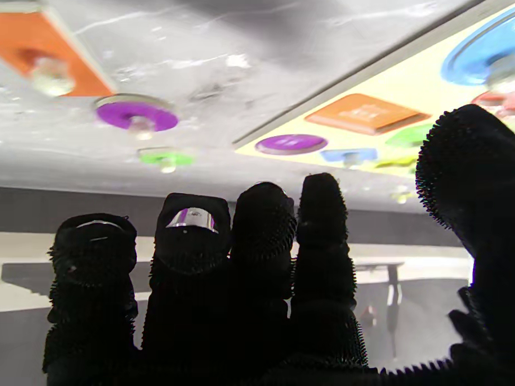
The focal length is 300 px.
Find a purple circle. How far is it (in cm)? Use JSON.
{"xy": [285, 145], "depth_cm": 21.4}
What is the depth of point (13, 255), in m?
0.388
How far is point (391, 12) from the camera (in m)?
0.092
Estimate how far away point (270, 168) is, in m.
0.302
